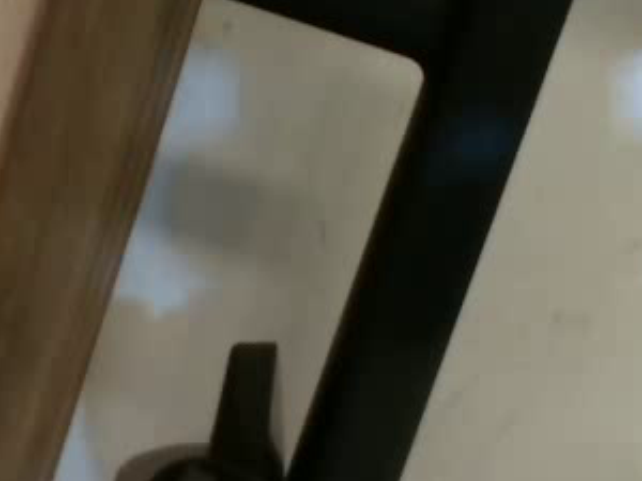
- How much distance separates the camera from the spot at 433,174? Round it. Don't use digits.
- sixteen centimetres
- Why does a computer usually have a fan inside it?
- A fan moves air over the hot parts so the computer doesn't overheat.
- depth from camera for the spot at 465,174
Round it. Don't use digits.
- sixteen centimetres
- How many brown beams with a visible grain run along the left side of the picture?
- There is one brown beam on the left side.
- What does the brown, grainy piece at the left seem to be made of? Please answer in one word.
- Wood
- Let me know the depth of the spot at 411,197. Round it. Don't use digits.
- sixteen centimetres
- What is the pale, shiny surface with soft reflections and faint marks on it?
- It looks like a smooth, glossy floor or similar flat surface.
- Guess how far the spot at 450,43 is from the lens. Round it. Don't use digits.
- sixteen centimetres
